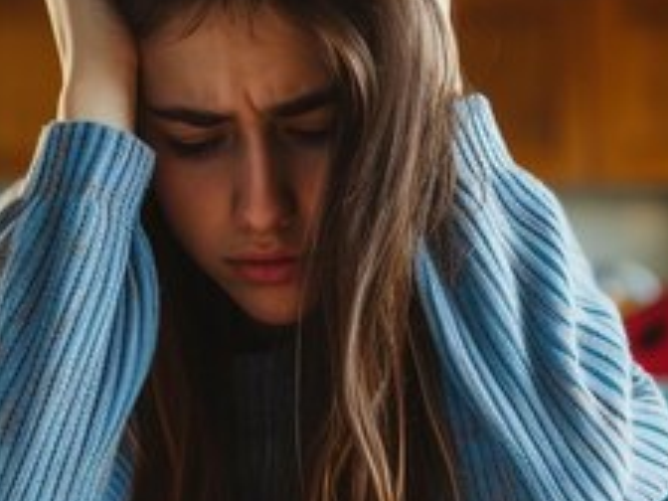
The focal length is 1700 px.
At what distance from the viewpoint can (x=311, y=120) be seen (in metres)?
1.12

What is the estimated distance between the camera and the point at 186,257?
4.09ft

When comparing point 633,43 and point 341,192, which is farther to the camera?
point 633,43

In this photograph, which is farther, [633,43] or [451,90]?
[633,43]

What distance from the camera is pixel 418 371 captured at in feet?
3.69

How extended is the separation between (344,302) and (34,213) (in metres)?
0.21

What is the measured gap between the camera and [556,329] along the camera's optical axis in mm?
1105

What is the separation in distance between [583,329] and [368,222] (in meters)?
0.17

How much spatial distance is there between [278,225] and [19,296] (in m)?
0.18

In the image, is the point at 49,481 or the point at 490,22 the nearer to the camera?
the point at 49,481

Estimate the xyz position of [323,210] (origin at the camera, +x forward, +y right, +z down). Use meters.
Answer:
(1.09, -0.01, -0.03)

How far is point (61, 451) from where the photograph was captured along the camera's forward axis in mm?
1057

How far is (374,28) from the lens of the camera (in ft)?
3.59

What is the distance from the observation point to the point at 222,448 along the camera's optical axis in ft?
4.00

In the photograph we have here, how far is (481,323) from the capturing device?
3.62ft

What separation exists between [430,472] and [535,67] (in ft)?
13.6

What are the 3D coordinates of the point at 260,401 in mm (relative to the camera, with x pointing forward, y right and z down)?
(1221, -53, 108)

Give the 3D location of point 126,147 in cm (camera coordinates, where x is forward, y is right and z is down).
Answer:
(111, -14, -7)

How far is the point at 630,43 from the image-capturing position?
17.1 feet

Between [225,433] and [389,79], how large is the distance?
0.99 ft

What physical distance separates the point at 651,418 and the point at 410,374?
166 mm
